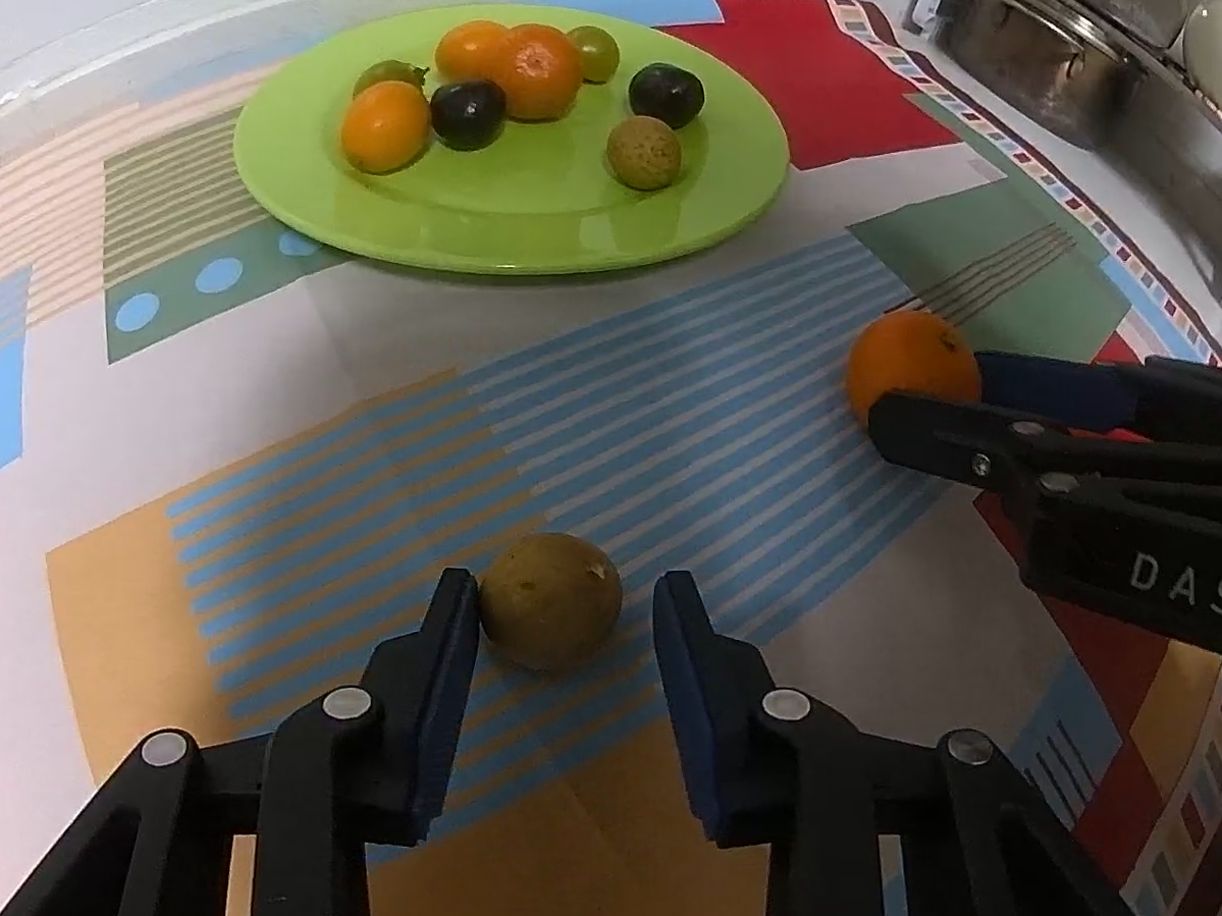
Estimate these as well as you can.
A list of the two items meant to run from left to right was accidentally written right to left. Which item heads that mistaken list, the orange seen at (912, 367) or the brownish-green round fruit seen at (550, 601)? the orange
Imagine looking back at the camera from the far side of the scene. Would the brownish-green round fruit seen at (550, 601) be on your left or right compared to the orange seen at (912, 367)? right
